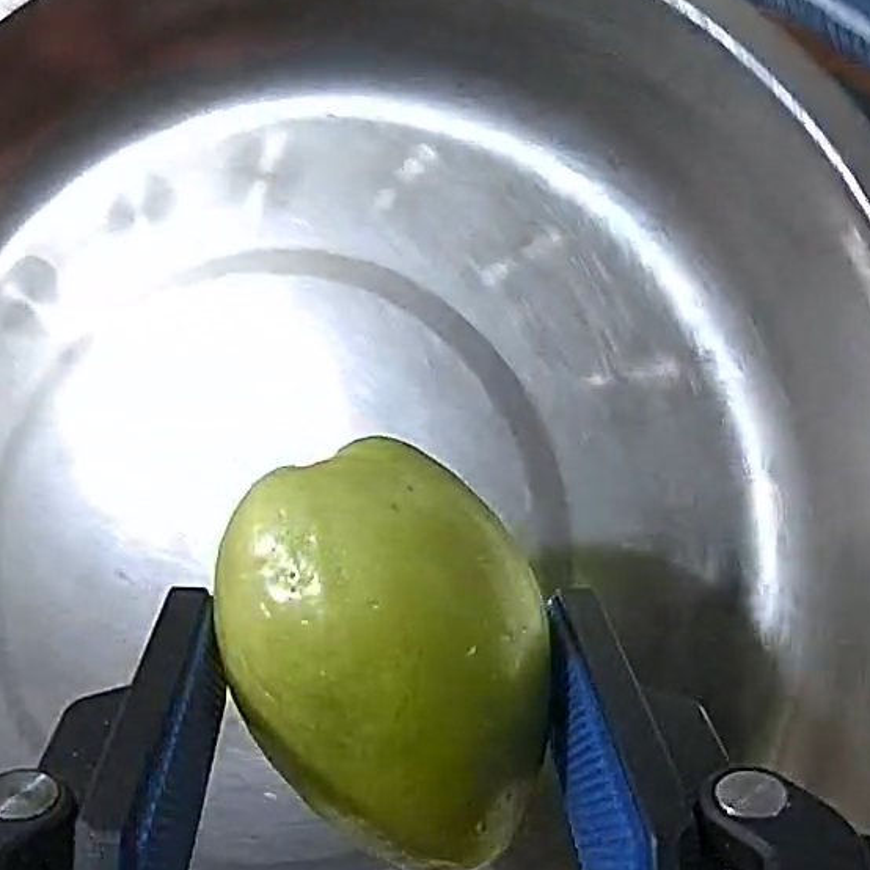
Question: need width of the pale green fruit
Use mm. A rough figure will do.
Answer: roughly 37 millimetres

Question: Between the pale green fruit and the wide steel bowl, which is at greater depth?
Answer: I think the wide steel bowl.

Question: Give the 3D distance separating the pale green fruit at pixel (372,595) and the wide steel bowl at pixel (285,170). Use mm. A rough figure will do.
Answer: Straight line: 100 millimetres.

